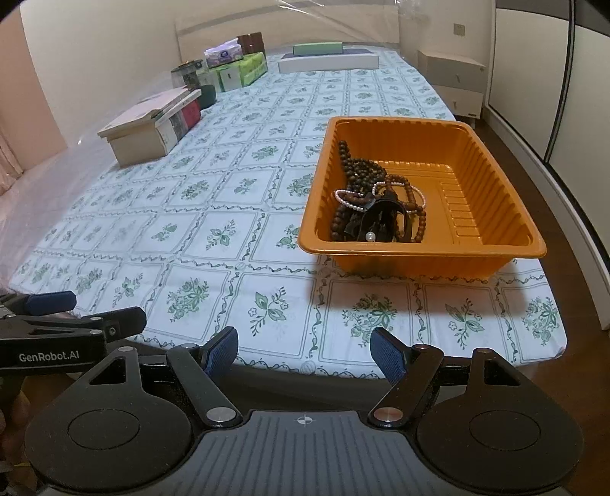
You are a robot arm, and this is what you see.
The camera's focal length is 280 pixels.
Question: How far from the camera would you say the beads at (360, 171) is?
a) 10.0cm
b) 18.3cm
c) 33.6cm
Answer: c) 33.6cm

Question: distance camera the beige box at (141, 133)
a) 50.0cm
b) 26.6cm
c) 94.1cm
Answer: a) 50.0cm

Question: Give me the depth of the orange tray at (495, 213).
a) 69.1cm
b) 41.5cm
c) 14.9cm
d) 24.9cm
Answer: d) 24.9cm

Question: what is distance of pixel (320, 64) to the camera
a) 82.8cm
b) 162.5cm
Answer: a) 82.8cm

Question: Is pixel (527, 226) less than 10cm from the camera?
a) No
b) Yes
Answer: a) No

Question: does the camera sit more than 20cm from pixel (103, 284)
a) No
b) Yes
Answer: b) Yes

